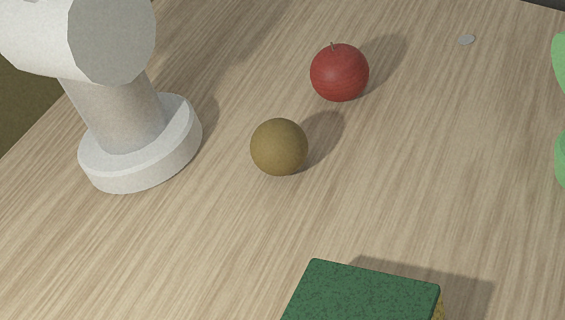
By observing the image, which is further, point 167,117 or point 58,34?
point 167,117

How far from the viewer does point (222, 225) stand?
626 mm

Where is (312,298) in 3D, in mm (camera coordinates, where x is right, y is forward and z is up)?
(23, 489, -105)

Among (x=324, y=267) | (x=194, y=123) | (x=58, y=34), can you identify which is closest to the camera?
(x=324, y=267)

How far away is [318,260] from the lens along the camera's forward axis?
0.51m

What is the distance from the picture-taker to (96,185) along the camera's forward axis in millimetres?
709

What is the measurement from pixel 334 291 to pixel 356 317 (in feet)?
0.10

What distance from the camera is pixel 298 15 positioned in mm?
882

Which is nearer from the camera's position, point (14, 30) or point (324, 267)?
point (324, 267)

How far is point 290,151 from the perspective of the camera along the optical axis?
61.5cm

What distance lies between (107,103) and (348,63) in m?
0.25

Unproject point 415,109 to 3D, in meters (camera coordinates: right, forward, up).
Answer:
(0.139, 0.671, 0.053)

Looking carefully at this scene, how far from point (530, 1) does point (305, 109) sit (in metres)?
0.26

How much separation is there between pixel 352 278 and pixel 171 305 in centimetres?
17.7

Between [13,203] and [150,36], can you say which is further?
[13,203]

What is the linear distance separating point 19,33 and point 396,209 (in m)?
0.39

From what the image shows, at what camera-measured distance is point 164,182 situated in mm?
700

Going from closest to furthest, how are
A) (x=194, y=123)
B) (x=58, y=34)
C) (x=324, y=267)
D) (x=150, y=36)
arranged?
(x=324, y=267)
(x=58, y=34)
(x=150, y=36)
(x=194, y=123)

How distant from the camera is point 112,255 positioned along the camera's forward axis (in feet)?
2.10

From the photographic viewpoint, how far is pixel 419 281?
1.551 ft

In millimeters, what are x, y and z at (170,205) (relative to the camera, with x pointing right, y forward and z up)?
(-117, 670, -47)

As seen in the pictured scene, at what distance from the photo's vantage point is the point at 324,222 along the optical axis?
1.944 feet

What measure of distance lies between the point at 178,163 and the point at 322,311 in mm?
283
